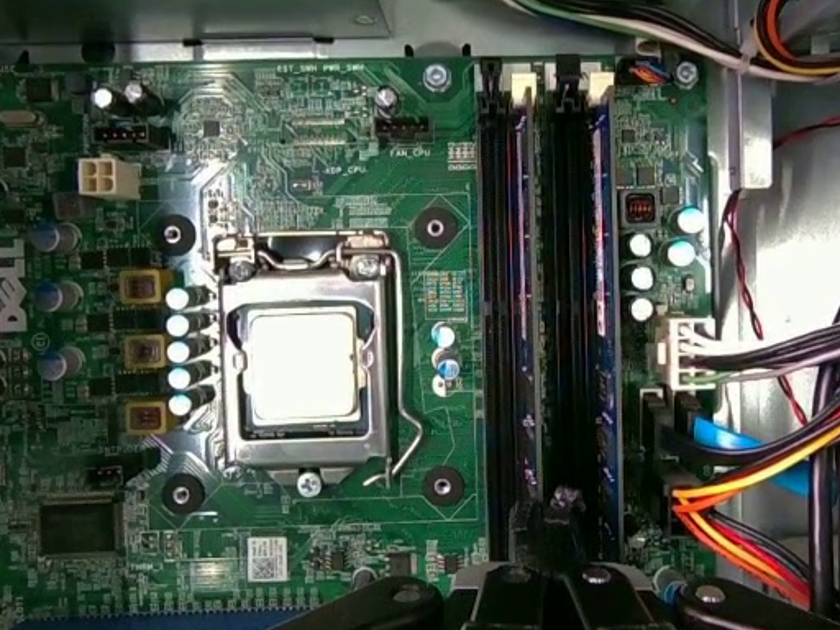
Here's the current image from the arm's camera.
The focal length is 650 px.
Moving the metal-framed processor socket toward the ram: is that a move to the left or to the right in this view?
right

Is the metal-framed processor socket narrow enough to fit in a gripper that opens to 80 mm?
Yes

